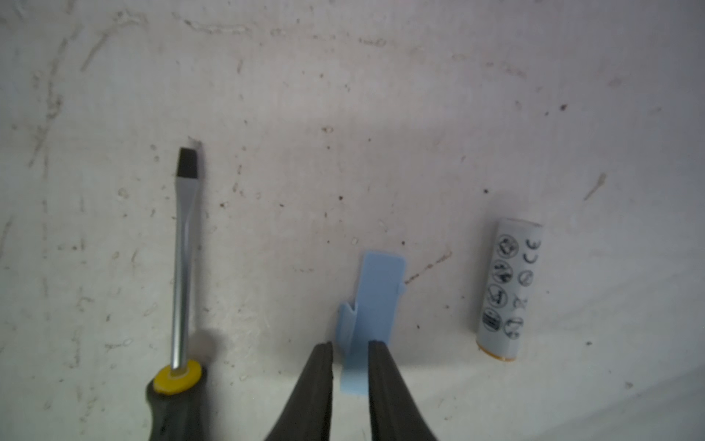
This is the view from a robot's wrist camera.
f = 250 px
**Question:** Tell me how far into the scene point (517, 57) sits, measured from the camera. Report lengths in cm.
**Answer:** 8.8 centimetres.

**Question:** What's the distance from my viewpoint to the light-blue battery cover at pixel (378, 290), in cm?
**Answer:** 9.7 centimetres.

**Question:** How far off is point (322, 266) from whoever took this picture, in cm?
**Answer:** 9.5 centimetres.

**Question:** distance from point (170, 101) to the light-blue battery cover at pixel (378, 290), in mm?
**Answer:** 96 millimetres.

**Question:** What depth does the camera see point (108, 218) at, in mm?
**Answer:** 87 millimetres.

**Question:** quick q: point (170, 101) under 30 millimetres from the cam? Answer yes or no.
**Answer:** No.

